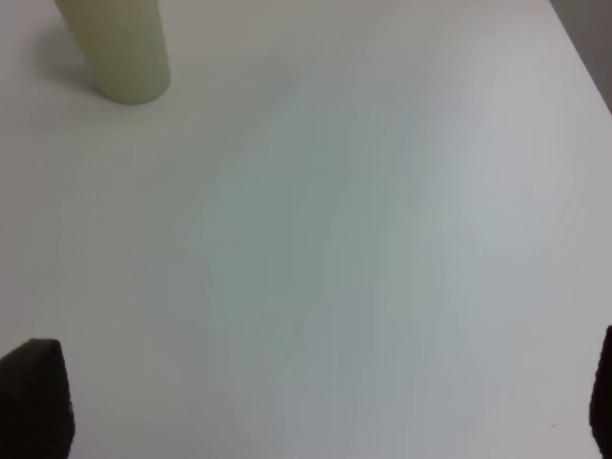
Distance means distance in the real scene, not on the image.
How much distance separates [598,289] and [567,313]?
0.030 metres

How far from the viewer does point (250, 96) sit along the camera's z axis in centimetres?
51.1

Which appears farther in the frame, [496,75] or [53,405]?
[496,75]

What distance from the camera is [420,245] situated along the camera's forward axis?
42.2cm

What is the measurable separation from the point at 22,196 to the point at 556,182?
0.368m

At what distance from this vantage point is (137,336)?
37.9cm

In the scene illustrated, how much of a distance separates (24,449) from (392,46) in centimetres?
50.3

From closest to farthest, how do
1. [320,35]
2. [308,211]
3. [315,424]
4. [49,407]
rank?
[49,407]
[315,424]
[308,211]
[320,35]

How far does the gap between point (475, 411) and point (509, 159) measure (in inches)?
7.86

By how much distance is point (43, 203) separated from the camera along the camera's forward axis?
43.9 centimetres

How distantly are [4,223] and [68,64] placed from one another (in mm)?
164

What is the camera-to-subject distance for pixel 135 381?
1.186 ft

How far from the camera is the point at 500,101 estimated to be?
20.14 inches

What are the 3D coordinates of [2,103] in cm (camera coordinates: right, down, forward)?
(-22.9, -9.5, 49.9)

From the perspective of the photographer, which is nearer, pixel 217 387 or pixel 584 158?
pixel 217 387

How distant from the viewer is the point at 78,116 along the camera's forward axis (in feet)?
1.617

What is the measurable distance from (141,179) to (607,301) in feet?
1.034

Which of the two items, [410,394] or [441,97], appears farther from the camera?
[441,97]

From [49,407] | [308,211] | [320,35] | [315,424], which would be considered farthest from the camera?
[320,35]

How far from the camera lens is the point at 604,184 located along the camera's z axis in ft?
1.504

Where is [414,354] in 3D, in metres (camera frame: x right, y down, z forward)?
(0.063, 0.072, 0.374)

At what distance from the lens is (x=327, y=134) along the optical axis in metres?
0.486

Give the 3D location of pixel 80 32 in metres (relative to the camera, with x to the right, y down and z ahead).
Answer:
(-0.150, -0.131, 0.438)
